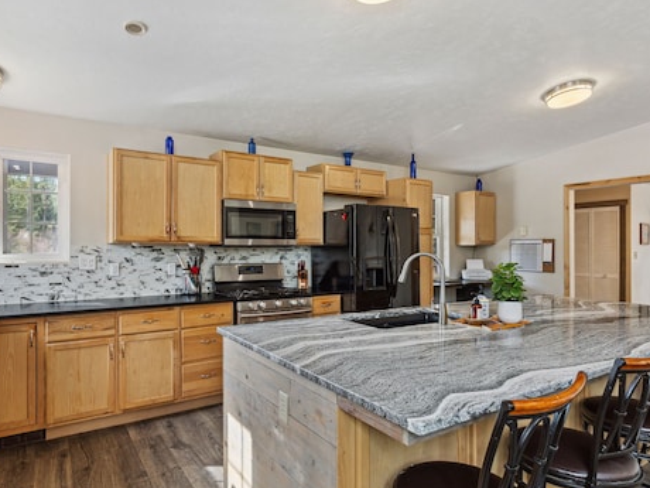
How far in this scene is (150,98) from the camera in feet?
9.90

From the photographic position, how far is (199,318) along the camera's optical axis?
331 centimetres

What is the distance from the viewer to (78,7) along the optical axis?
1975mm

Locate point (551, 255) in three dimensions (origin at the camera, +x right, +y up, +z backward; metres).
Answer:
(2.81, -0.14, -5.40)

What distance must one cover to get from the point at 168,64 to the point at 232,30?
1.81 feet

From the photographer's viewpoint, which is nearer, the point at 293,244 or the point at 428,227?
the point at 293,244

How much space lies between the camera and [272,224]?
3925mm

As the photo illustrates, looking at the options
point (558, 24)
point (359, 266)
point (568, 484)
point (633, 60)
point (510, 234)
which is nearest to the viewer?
point (568, 484)

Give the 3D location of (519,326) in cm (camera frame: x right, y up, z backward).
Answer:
(103, -44, -231)

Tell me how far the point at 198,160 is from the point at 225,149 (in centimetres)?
54

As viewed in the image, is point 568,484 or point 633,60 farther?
point 633,60

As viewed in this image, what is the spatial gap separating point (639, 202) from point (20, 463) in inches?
304

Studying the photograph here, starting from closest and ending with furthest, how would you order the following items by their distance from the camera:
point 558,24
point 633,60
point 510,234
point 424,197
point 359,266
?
point 558,24, point 633,60, point 359,266, point 424,197, point 510,234

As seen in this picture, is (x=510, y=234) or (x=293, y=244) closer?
(x=293, y=244)

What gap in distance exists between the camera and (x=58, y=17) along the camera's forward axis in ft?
6.67

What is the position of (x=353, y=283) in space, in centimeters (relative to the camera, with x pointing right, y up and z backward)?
(28, -39, -417)

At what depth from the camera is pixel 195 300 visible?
11.0 ft

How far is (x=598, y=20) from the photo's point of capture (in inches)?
105

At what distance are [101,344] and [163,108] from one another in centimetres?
185

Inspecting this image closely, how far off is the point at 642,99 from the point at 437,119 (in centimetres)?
184

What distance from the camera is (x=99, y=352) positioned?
288 centimetres

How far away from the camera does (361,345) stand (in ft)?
5.80

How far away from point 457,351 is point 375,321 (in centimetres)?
71
